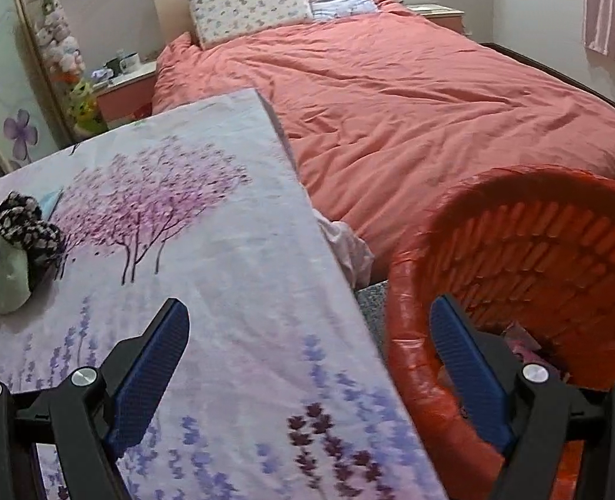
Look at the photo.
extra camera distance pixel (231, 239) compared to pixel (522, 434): 7.6 inches.
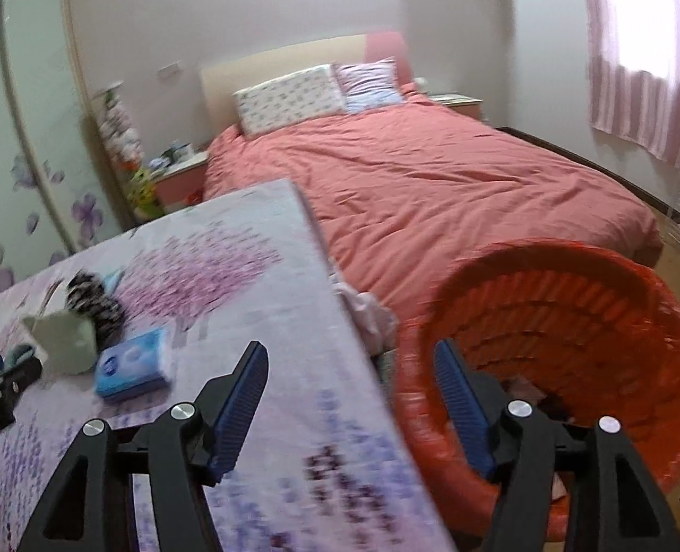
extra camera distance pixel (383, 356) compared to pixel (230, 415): 18.1 inches.
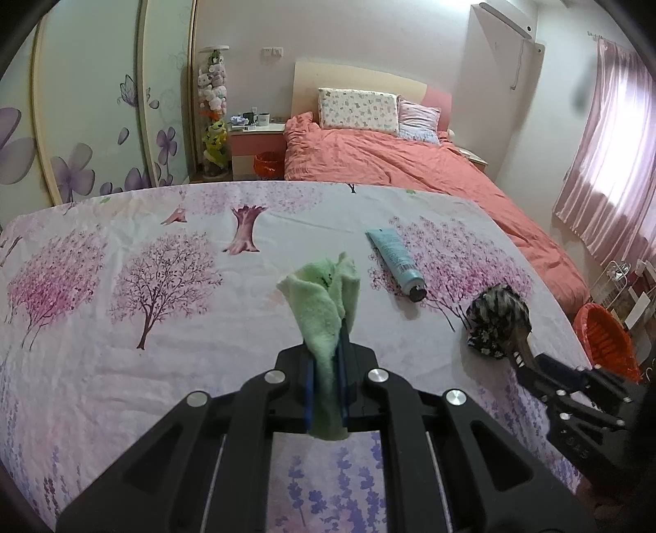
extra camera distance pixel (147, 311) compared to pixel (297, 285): 2.9 inches.
